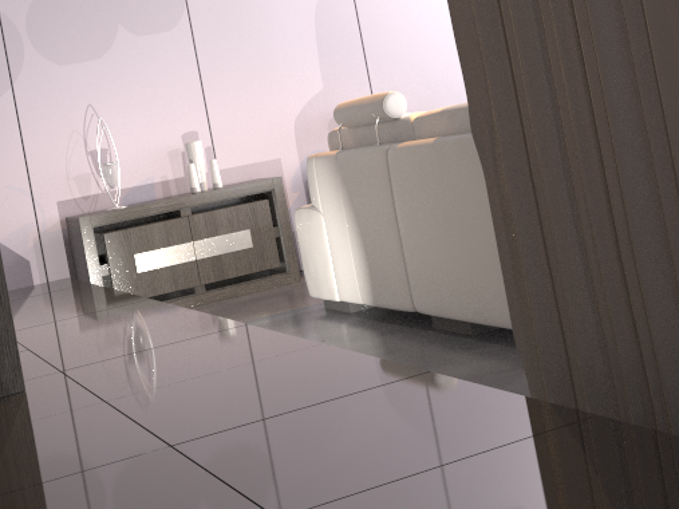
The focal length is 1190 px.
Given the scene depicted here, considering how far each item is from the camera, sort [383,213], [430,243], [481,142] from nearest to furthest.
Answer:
[481,142], [430,243], [383,213]

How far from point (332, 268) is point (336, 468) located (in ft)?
10.3

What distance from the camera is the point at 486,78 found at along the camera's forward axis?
6.80ft

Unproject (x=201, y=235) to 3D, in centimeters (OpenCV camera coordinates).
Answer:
(-69, -10, 599)

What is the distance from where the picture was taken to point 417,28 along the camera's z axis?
6909 mm

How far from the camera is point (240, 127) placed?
6499 mm

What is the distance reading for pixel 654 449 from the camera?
155cm

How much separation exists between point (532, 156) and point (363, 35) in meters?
4.87

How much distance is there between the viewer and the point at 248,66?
6503 millimetres

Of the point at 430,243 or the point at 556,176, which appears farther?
the point at 430,243

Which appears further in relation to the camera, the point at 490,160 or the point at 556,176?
the point at 490,160

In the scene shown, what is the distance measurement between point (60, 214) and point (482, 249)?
3085 mm

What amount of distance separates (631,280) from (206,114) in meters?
4.81

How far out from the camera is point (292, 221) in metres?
6.64

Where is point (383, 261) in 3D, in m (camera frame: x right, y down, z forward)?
(0.16, 0.02, 4.38)

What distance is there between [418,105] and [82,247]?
7.26ft

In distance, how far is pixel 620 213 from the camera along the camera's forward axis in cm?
183

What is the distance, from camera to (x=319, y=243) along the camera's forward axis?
4913mm

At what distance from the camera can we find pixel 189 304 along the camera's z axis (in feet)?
19.7

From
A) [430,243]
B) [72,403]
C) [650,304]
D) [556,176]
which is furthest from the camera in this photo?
[430,243]

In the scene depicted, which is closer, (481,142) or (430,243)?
(481,142)

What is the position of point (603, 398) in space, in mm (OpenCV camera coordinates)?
(435, 234, 2006)

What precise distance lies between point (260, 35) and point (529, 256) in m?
4.66
